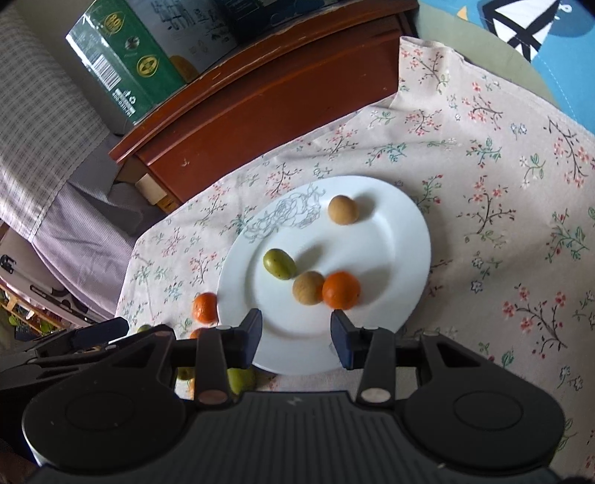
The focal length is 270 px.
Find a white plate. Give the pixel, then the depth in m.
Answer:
[402,231], 0.217 m

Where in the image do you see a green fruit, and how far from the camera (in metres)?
(279, 263), 0.245 metres

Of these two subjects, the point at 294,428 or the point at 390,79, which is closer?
the point at 294,428

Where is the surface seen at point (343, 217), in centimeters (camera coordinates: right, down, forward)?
(4.5, -2.9, 24.4)

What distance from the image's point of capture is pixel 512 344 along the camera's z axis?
0.132 meters

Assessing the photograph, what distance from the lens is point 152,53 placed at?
0.248 meters

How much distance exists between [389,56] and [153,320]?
0.473 m

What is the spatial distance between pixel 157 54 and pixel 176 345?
13.70 inches

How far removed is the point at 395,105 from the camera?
1.068 ft

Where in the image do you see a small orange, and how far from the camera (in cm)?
(340, 290), 19.3 cm

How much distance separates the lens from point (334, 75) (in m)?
0.311

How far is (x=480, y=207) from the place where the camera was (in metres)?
0.202

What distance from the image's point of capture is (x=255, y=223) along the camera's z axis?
1.014ft

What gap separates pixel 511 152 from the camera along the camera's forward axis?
0.189 metres

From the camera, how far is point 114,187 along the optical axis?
53.4 centimetres

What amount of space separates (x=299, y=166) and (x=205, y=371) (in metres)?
0.310

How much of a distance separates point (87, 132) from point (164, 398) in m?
0.720

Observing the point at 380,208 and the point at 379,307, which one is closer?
the point at 379,307

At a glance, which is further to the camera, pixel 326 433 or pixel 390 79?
pixel 390 79

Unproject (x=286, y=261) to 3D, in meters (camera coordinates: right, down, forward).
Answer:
(-0.007, 0.010, 0.248)
